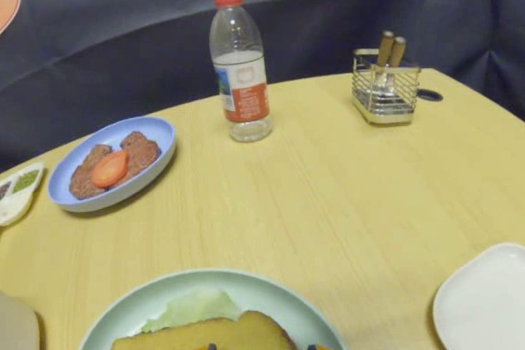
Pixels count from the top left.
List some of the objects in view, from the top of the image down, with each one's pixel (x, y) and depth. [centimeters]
1. metal wire basket: [384, 95], 36.6 cm
2. blue plate: [160, 131], 42.4 cm
3. brown meat patty: [142, 151], 39.5 cm
4. tomato slice: [107, 172], 35.8 cm
5. brown meat patty: [81, 187], 35.8 cm
6. green lettuce leaf: [205, 303], 21.5 cm

